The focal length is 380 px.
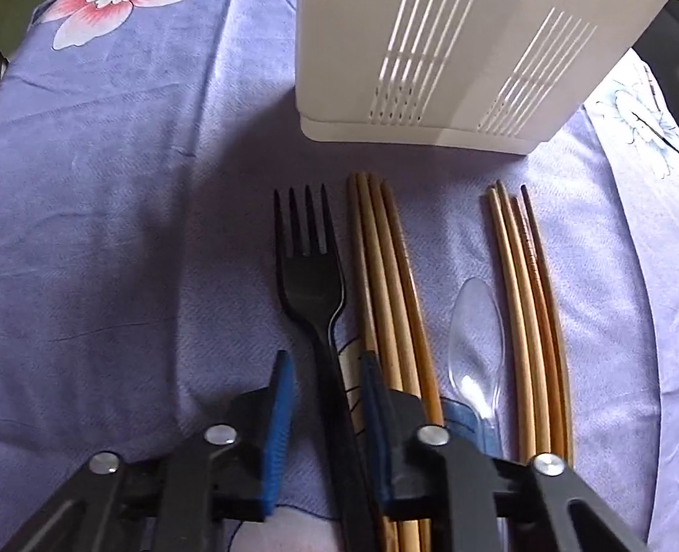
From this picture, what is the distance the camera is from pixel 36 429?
0.12 metres

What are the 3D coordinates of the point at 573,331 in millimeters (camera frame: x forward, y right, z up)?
(163, 117, -28)

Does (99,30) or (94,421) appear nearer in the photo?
(94,421)

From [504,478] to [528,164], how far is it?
0.18 metres

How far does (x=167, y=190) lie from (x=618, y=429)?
25.5 cm

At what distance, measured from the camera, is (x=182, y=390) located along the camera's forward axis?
132 mm

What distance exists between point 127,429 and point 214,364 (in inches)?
1.81

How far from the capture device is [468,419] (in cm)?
14.3

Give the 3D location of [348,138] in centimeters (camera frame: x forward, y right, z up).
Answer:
(17.4, 0.4, 6.6)

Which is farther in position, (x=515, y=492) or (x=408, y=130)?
(x=408, y=130)

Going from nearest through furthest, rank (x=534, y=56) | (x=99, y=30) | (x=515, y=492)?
(x=515, y=492)
(x=534, y=56)
(x=99, y=30)

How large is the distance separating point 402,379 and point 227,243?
0.09 m

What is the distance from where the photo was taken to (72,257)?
142 mm

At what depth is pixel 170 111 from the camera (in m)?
0.17

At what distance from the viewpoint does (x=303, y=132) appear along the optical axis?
0.17 m

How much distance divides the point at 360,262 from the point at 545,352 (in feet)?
0.31

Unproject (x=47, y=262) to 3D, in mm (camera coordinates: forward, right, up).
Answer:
(139, -135, 6)

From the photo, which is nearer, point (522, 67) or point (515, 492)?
point (515, 492)

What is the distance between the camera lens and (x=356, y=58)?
0.408 ft

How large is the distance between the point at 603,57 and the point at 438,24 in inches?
3.08

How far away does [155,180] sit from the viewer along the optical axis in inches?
6.25

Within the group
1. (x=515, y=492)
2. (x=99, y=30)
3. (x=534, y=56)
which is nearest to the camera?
(x=515, y=492)

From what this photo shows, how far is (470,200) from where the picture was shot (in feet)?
0.58
